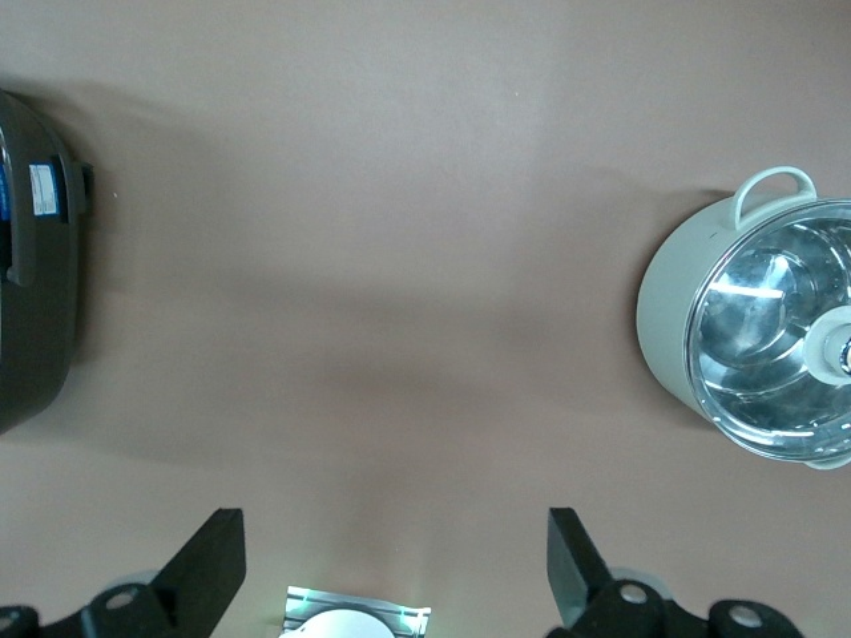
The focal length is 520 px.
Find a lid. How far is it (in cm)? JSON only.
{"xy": [769, 324], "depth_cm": 55.8}
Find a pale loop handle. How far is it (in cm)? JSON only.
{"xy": [805, 196], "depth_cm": 44.4}
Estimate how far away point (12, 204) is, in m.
0.420
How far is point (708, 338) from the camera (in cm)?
56.3
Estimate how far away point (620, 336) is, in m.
0.599
